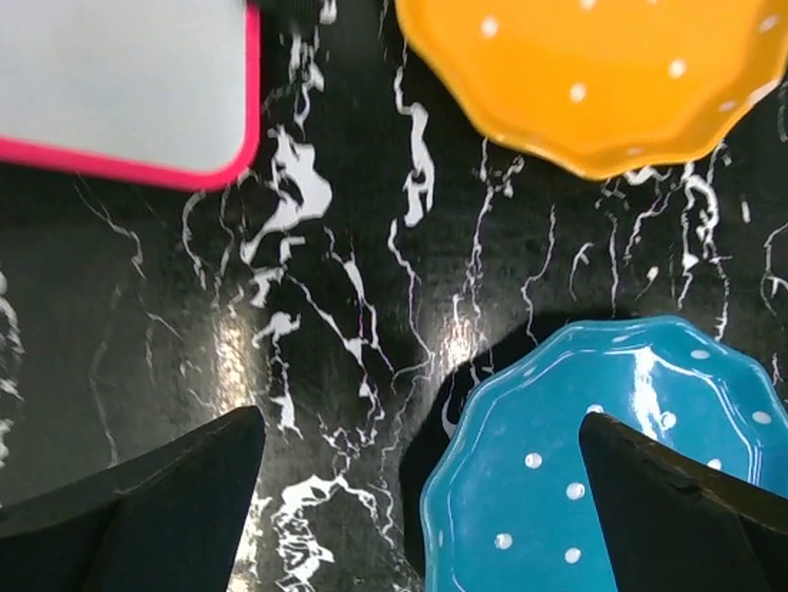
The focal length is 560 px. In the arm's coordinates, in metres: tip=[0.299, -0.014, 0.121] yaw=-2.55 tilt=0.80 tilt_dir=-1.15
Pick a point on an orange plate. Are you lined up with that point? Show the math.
Orange plate: at (603, 86)
Going straight down, the gripper lands at: (381, 372)
Gap right in the image ≈ 0.098 m
Gap up in the image ≈ 0.131 m
Image right, in the arm's axes = (cos(yaw), sin(yaw)) = (cos(-2.55), sin(-2.55)) = (-0.830, -0.558)
Image up, in the arm's axes = (-sin(yaw), cos(yaw)) = (0.558, -0.830)
Move = gap right × image right + gap up × image up = 0.098 × (-0.830, -0.558) + 0.131 × (0.558, -0.830) = (-0.008, -0.163) m
Target = tip + move = (0.299, -0.014) + (-0.008, -0.163) = (0.291, -0.177) m
Distance to move = √((-0.008)² + (-0.163)²) = 0.163 m
Lined up (within 0.02 m)? 0.163 ≥ 0.02, so no
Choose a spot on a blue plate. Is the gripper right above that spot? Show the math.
Blue plate: at (520, 581)
Going straight down, the gripper lands at: (381, 372)
Gap right in the image ≈ 0.067 m
Gap up in the image ≈ -0.101 m
Image right, in the arm's axes = (cos(yaw), sin(yaw)) = (cos(-2.55), sin(-2.55)) = (-0.830, -0.558)
Image up, in the arm's axes = (-sin(yaw), cos(yaw)) = (0.558, -0.830)
Move = gap right × image right + gap up × image up = 0.067 × (-0.830, -0.558) + (-0.101) × (0.558, -0.830) = (-0.112, 0.046) m
Target = tip + move = (0.299, -0.014) + (-0.112, 0.046) = (0.187, 0.032) m
Distance to move = √((-0.112)² + 0.046²) = 0.121 m
Lined up (within 0.02 m)? 0.121 ≥ 0.02, so no
